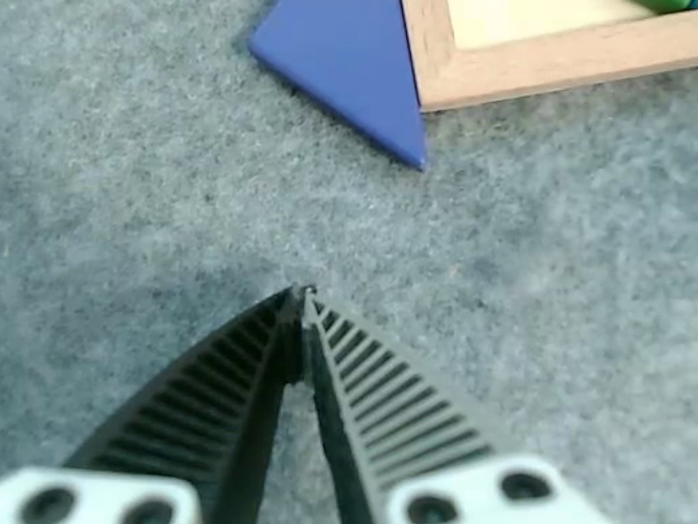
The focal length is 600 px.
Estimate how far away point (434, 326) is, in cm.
12.9
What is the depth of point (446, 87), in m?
0.125
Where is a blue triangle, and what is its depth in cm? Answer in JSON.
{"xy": [334, 38], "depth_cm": 12.8}
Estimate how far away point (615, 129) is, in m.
0.130
